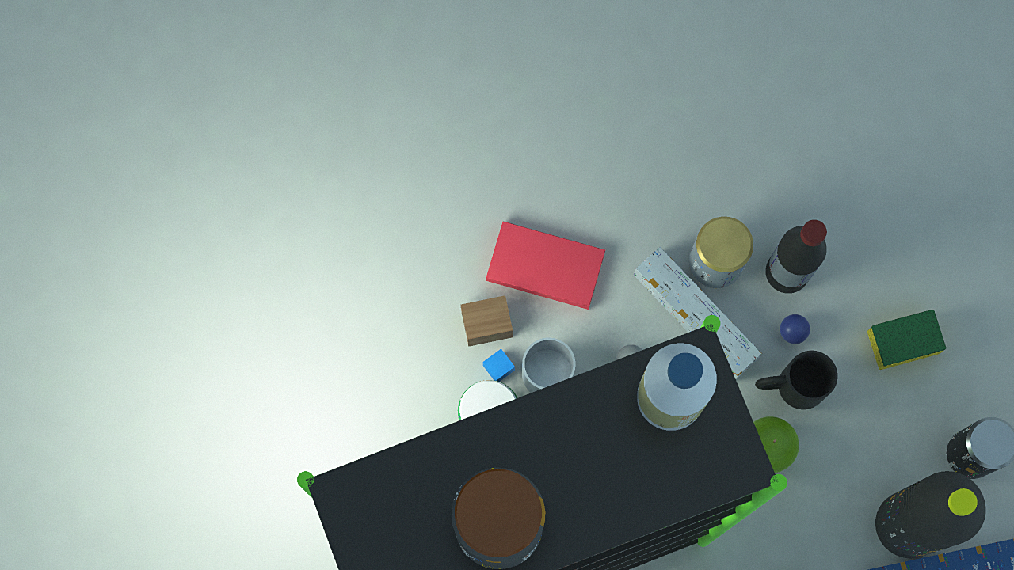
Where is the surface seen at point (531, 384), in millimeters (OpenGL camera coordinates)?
(31, -128, -2478)

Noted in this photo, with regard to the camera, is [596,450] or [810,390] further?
[810,390]

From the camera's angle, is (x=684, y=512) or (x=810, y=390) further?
(x=810, y=390)

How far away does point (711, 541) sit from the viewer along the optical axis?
7.897 feet

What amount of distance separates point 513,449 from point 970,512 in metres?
0.664

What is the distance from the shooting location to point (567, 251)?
2.563m

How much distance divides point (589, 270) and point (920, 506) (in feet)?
1.813

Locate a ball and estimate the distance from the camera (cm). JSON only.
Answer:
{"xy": [794, 328], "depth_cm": 252.4}

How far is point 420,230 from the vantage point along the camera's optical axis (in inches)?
102.04

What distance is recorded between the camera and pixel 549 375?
254.7 cm

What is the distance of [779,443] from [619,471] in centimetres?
70.1

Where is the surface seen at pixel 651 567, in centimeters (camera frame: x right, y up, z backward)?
(18.8, -36.8, -249.8)

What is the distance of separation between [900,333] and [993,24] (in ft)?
1.544

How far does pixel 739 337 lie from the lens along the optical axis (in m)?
2.520

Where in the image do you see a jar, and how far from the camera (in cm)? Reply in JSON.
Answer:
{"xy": [498, 518], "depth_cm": 166.6}

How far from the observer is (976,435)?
241.1 centimetres

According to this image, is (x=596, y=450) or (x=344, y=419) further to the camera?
(x=344, y=419)

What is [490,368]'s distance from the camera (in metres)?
2.522

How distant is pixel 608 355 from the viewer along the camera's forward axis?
2.556m
